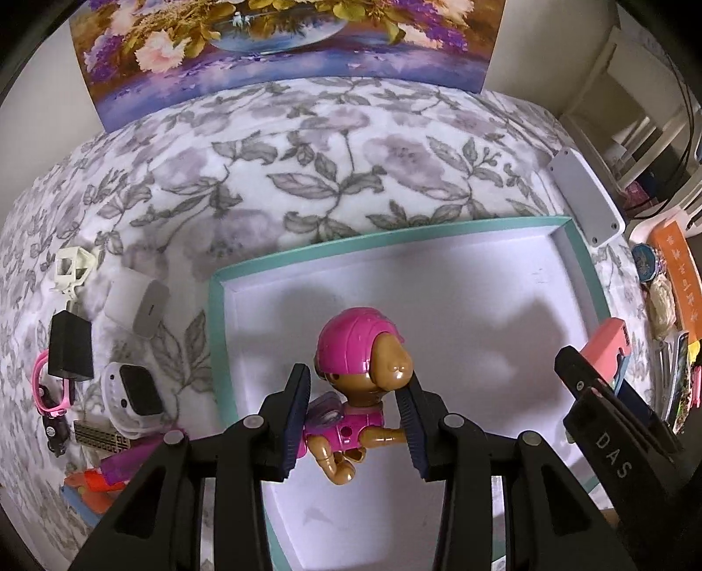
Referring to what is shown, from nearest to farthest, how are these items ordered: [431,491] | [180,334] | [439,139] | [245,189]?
[431,491]
[180,334]
[245,189]
[439,139]

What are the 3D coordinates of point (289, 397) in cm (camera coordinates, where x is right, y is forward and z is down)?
(-2.1, 8.8, 3.3)

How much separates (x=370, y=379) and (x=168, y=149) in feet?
0.999

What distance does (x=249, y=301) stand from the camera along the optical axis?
165 millimetres

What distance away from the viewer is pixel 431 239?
16.8cm

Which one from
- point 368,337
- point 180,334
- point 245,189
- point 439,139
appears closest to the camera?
point 368,337

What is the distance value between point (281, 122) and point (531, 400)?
327 mm

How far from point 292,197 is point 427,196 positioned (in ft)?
0.348

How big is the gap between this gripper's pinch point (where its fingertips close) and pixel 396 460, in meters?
0.068

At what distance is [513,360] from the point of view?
161 mm

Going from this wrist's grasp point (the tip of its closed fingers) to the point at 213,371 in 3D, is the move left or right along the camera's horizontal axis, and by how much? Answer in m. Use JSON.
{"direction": "left", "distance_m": 0.071}

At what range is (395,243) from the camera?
163mm

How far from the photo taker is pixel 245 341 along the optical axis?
6.21 inches

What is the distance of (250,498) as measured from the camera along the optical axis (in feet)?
0.150

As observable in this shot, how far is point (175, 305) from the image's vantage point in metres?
0.163

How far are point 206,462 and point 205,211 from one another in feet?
0.614

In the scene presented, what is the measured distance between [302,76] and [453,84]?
0.203m

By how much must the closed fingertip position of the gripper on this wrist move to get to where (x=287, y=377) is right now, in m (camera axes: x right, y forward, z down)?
(-0.037, 0.022, 0.010)

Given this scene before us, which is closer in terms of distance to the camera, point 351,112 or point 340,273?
point 340,273

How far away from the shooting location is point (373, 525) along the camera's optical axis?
0.126 meters

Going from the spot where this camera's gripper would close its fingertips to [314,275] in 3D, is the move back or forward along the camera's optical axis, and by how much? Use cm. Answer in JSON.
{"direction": "forward", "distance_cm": 4.1}

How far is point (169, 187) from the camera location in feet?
0.626

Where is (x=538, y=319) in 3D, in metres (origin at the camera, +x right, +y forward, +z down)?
(0.146, 0.172, 0.014)

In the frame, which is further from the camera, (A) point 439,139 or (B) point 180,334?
(A) point 439,139

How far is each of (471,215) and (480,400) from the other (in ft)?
0.469

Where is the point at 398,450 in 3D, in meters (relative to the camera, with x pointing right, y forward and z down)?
(0.029, 0.142, 0.089)
